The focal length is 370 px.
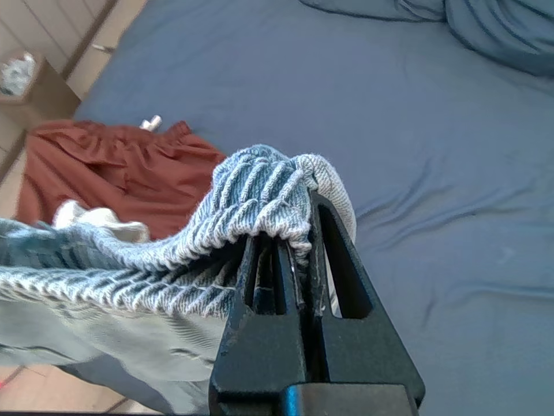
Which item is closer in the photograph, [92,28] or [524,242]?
[524,242]

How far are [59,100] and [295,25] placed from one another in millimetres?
1082

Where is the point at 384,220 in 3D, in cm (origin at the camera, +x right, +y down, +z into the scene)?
(20.5, 2.3, 72.7)

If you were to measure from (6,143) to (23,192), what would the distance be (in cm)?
103.6

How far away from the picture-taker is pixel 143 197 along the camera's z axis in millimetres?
739

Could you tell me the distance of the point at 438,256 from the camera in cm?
68.6

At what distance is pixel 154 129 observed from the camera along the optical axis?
2.691ft

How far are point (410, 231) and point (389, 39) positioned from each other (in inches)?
19.74

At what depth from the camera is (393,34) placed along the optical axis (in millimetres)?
925

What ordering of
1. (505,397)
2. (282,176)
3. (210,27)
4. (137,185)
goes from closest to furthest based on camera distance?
(282,176) < (505,397) < (137,185) < (210,27)

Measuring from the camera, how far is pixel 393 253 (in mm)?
698

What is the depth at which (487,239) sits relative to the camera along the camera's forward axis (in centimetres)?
69.2

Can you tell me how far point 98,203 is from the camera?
717mm

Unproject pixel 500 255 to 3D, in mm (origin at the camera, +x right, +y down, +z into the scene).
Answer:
(396, 84, 676)

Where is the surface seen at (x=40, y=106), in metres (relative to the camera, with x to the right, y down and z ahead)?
(-0.924, -0.398, 1.406)

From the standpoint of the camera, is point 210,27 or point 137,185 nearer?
point 137,185

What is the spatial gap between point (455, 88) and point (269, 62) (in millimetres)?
429

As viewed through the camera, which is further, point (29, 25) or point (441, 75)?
point (29, 25)

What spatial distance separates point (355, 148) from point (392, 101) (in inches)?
6.07

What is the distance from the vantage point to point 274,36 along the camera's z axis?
3.087ft

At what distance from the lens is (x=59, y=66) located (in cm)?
169.8

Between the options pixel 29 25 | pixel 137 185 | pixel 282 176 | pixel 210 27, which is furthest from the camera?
pixel 29 25

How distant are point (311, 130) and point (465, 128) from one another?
0.32 meters
